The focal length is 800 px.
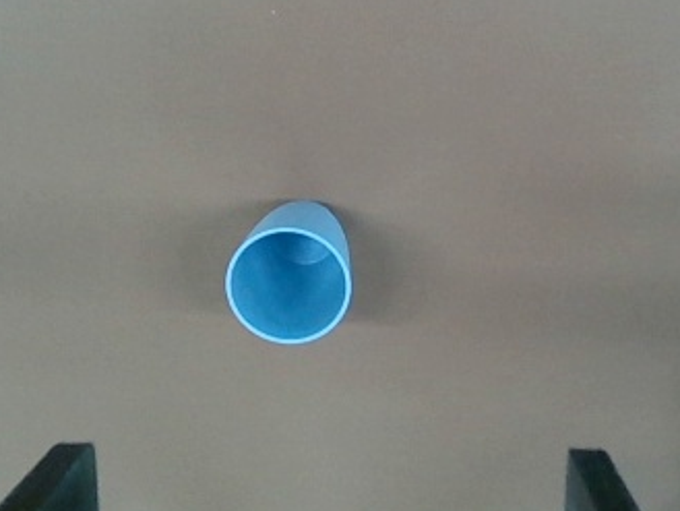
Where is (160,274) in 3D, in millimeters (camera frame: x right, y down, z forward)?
(-137, 13, 627)

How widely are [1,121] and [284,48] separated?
8.46 inches

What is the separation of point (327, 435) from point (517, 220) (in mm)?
235

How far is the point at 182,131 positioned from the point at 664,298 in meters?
0.388

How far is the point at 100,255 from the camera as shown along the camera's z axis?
624 mm

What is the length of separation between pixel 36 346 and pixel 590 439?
45.1 cm

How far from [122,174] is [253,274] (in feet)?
0.436

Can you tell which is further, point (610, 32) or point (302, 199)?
point (302, 199)

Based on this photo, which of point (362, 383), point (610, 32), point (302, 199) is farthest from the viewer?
point (362, 383)

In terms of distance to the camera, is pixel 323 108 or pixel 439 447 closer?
pixel 323 108

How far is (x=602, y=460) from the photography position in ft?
0.465

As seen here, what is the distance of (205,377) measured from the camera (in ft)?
2.154

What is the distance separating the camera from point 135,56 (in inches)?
22.38

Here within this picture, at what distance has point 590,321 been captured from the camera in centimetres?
62.2

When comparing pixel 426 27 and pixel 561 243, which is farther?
pixel 561 243

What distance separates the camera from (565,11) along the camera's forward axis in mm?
540

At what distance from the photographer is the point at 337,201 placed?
59.9 centimetres

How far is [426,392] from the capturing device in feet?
2.136

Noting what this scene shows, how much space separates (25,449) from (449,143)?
0.428 metres

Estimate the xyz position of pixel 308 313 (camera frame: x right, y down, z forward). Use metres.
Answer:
(-0.020, 0.038, 0.547)

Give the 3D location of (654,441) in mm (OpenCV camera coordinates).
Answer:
(258, 152, 657)

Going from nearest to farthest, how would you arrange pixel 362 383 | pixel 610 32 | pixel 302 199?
pixel 610 32 → pixel 302 199 → pixel 362 383

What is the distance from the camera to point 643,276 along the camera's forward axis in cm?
60.6
